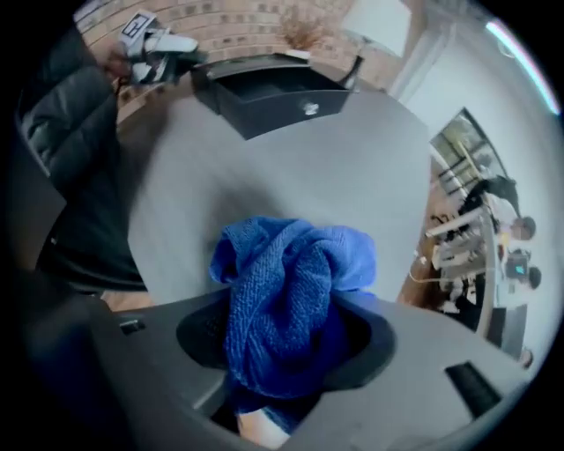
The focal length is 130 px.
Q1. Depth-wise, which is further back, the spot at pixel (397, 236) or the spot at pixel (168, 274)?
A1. The spot at pixel (397, 236).

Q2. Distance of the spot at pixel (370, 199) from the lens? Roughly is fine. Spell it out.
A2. Seven inches.

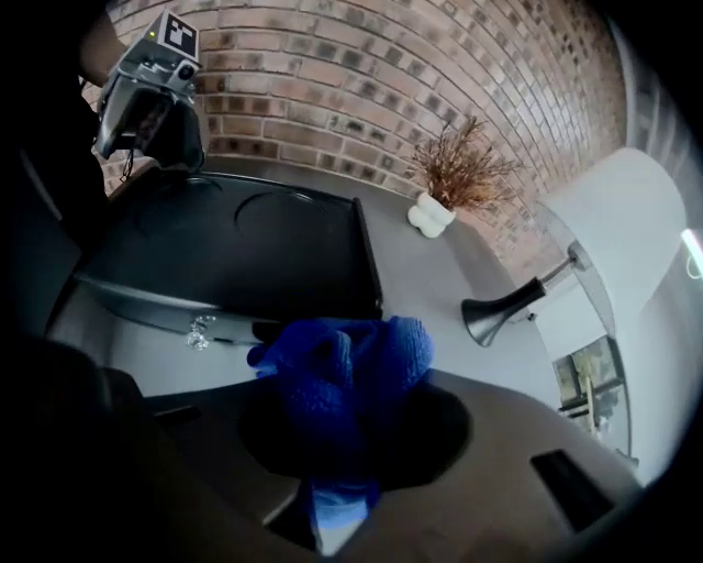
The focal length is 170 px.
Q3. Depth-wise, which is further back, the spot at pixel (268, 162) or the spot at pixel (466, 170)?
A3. The spot at pixel (268, 162).

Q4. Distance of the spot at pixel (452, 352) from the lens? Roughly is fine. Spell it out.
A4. Eight inches.

